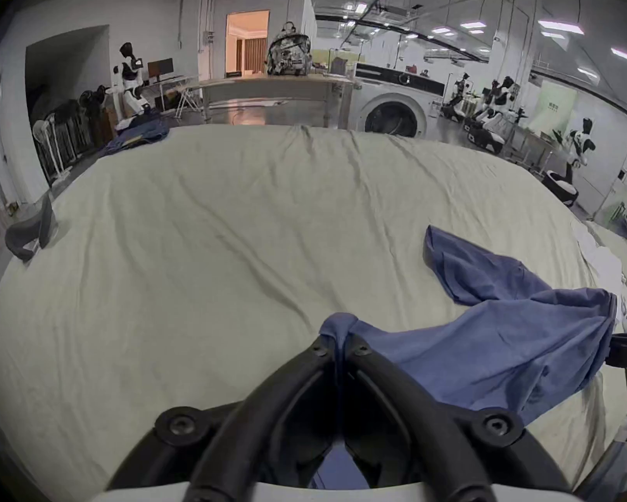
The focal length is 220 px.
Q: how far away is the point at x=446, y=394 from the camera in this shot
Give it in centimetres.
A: It's about 14.0 centimetres away.
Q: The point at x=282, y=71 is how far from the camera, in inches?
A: The depth is 36.7 inches.
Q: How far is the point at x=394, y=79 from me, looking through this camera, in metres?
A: Around 0.946 metres.
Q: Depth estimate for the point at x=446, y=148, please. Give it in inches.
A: 27.6 inches from the camera.
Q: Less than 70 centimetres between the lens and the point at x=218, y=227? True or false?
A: true
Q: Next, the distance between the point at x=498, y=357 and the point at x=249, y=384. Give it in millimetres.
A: It comes to 250 millimetres.
